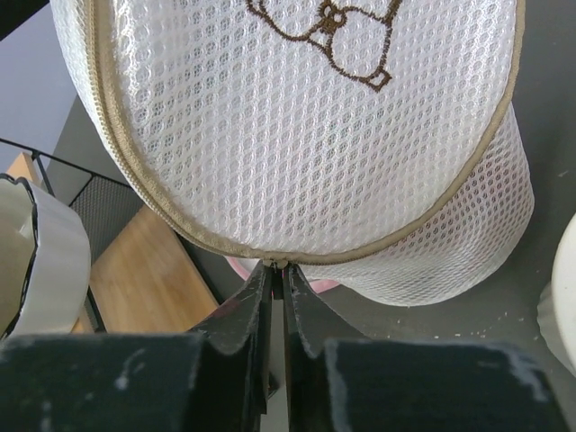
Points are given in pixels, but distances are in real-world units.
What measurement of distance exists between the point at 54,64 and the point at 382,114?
78.2cm

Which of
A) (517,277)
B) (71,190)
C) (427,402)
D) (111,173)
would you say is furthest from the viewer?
(111,173)

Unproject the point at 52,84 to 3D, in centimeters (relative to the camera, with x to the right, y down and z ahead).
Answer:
(-45.7, -26.2, 67.7)

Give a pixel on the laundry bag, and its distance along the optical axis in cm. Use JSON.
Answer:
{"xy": [297, 135], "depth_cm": 11.2}

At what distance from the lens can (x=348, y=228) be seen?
13.2cm

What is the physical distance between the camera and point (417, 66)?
119 mm

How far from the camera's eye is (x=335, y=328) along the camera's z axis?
0.261ft

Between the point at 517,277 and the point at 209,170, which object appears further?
the point at 517,277

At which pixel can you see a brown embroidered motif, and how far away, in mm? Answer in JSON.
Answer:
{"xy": [328, 22], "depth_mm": 102}

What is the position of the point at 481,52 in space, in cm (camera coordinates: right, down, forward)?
(6.9, -5.9, 12.4)

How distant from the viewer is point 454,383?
0.033m

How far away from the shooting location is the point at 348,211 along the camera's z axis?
5.10 inches

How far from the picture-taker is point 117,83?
8.7 cm

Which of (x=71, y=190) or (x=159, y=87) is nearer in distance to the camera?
(x=159, y=87)

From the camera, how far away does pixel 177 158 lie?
101mm

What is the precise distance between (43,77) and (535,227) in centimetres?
81.4

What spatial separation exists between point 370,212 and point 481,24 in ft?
0.246

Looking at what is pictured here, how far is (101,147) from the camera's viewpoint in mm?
578

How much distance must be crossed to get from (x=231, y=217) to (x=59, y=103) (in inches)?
29.96
